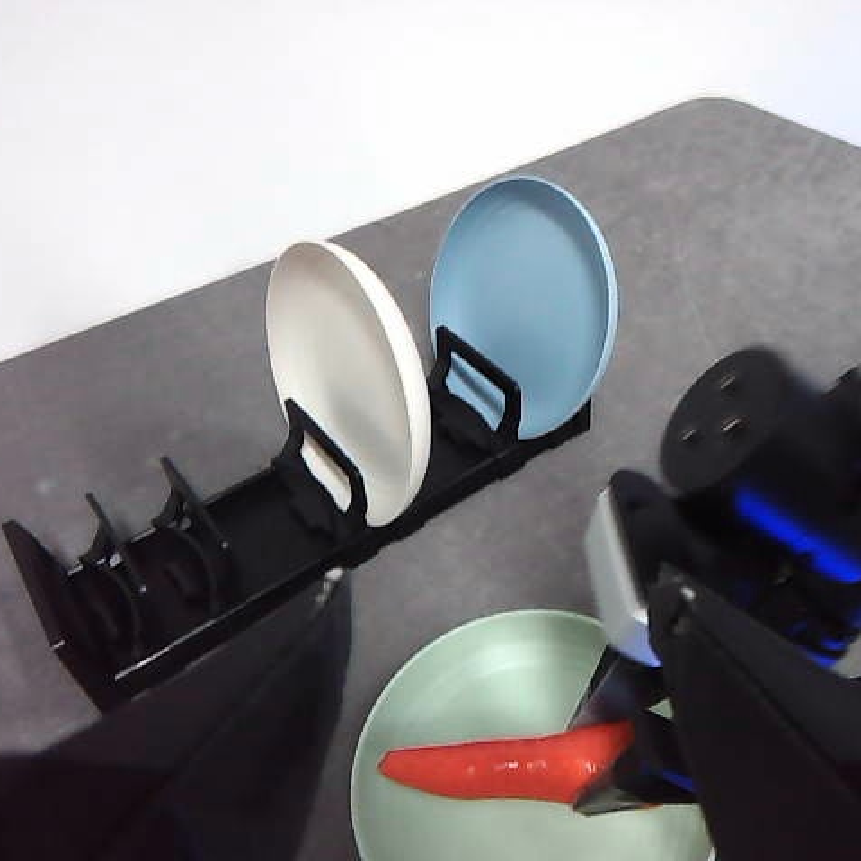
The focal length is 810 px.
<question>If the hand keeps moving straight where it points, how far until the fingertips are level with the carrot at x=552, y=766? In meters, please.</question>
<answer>Around 0.182 m</answer>
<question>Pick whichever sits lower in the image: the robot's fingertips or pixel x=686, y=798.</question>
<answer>Pixel x=686, y=798</answer>
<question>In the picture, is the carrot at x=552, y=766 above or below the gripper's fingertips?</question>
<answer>Below</answer>
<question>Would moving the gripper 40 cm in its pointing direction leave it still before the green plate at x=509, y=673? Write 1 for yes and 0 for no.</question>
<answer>0</answer>
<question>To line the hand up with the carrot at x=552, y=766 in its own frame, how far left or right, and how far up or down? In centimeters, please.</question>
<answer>2.2 cm right; 20.4 cm down</answer>
